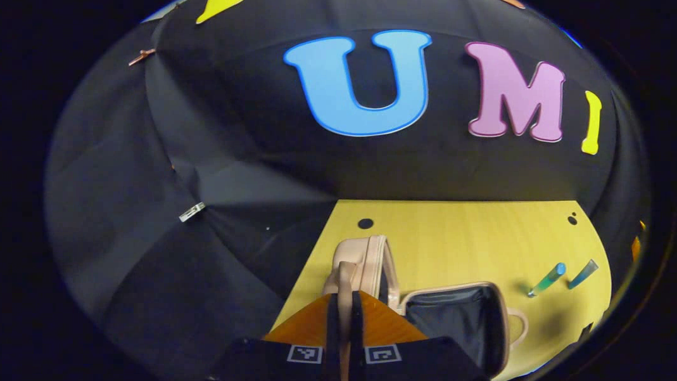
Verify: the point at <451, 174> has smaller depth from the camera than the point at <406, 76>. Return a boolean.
False
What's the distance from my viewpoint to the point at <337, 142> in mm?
587 mm
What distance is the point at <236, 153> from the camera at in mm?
622 mm
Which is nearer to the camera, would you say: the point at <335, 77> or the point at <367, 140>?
The point at <335, 77>
